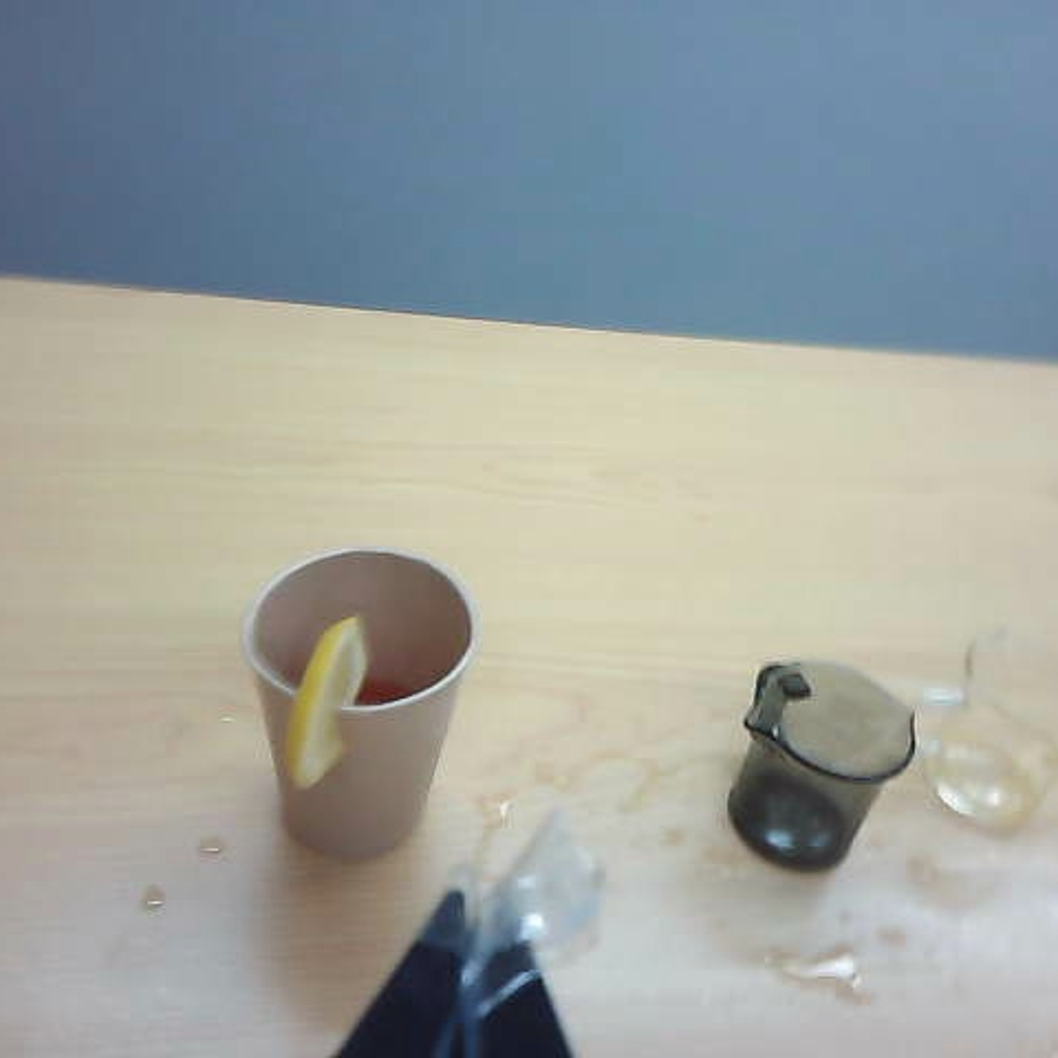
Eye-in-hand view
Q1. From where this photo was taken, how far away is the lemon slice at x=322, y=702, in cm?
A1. Estimated at 27.8 cm.

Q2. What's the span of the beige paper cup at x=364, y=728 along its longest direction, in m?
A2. I make the beige paper cup at x=364, y=728 about 0.109 m.

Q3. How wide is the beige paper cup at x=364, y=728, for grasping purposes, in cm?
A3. About 6.5 cm across.

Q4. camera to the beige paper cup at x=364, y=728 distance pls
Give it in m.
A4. It's roughly 0.306 m from the lens.

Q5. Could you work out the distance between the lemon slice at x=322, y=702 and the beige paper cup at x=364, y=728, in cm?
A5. Looks like 3.1 cm.

